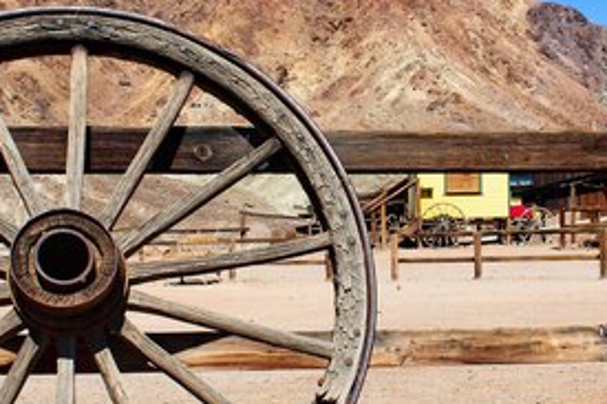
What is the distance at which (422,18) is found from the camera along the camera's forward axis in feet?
250

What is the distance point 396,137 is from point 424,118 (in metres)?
56.7

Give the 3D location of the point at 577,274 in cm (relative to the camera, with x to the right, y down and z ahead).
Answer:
(460, 124, 1941)

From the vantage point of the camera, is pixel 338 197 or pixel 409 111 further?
pixel 409 111

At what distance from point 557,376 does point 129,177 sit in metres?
4.61

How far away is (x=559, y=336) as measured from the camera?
446cm

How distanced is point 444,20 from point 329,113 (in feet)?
54.6

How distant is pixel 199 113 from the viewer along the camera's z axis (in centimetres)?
6284

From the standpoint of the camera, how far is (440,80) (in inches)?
2576

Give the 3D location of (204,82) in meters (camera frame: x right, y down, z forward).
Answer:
(-0.33, -0.40, 3.91)

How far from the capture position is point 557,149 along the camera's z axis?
4403 mm

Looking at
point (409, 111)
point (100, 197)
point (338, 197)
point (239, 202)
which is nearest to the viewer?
point (338, 197)

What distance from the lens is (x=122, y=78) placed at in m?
77.8

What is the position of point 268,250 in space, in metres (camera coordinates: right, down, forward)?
(-0.12, 0.17, 4.08)

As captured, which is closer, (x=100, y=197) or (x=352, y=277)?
(x=352, y=277)

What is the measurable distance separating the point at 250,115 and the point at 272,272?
61.1 feet

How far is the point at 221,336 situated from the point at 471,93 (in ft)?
207

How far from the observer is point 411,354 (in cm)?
436

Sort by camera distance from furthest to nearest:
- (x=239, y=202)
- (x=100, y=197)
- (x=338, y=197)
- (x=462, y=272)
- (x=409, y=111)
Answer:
(x=409, y=111) → (x=239, y=202) → (x=100, y=197) → (x=462, y=272) → (x=338, y=197)

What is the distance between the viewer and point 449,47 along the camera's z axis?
74484 millimetres

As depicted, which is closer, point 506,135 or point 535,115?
point 506,135

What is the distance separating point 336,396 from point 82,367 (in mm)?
937

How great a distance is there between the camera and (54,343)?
403 centimetres
